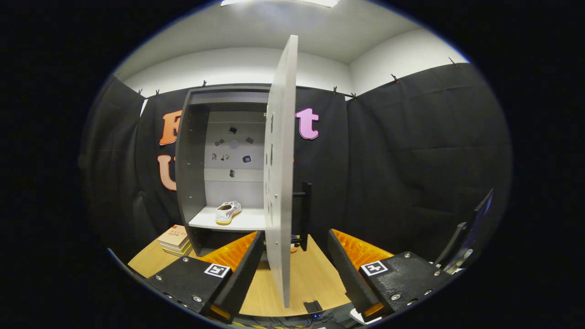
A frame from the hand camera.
From where this photo was taken, how far away is the wooden table at (315, 278)?
50.7 cm.
